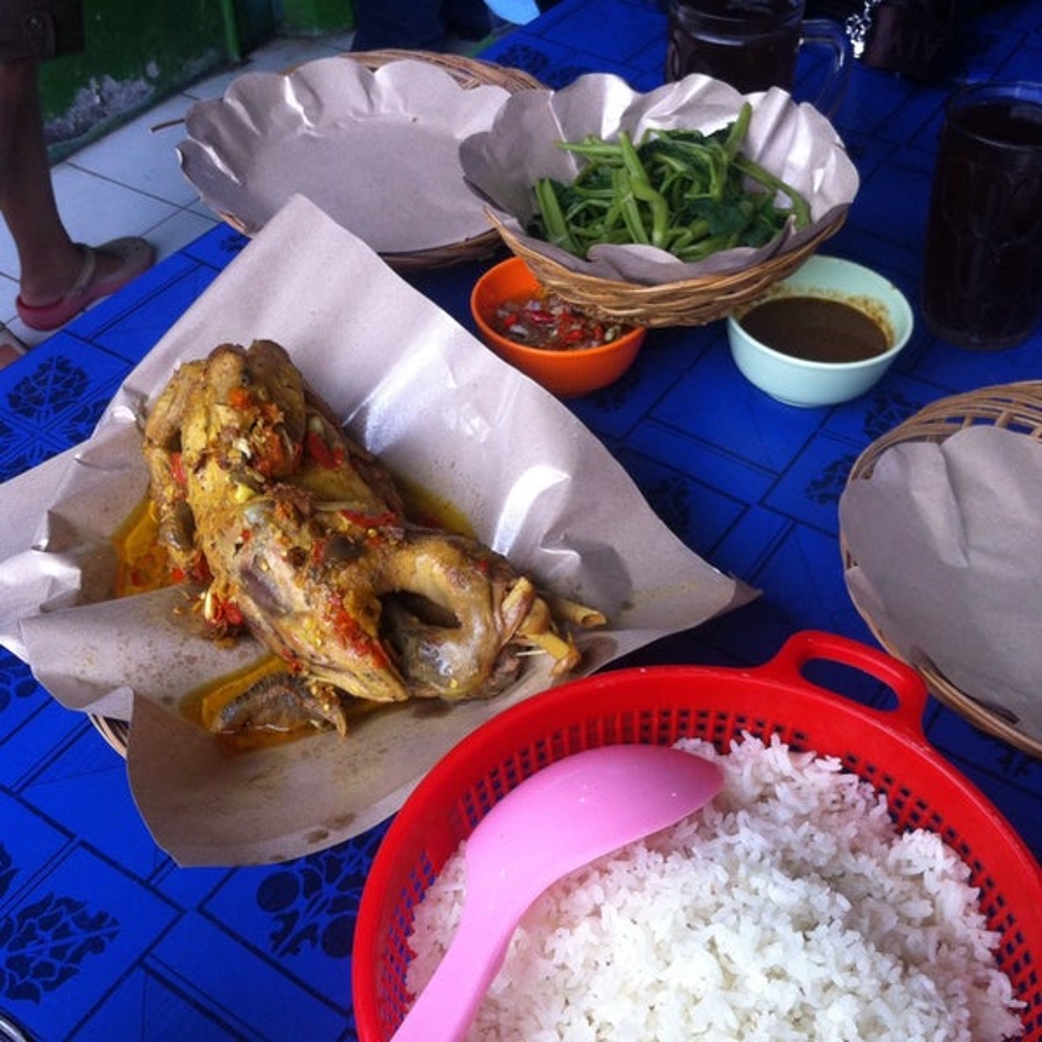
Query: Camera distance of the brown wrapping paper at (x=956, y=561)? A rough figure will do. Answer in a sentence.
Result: The distance between the lens and the brown wrapping paper at (x=956, y=561) is 73 centimeters.
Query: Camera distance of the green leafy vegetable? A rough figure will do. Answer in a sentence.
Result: The distance between the lens and the green leafy vegetable is 85 centimeters.
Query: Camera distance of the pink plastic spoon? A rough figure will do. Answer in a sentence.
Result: The distance between the lens and the pink plastic spoon is 59 centimeters.
